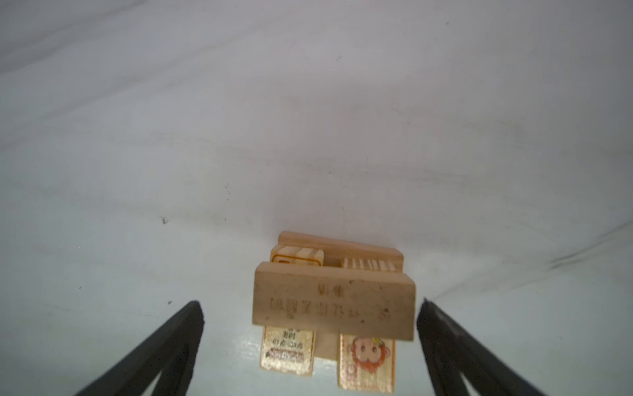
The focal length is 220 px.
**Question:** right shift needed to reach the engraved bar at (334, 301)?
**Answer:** yes

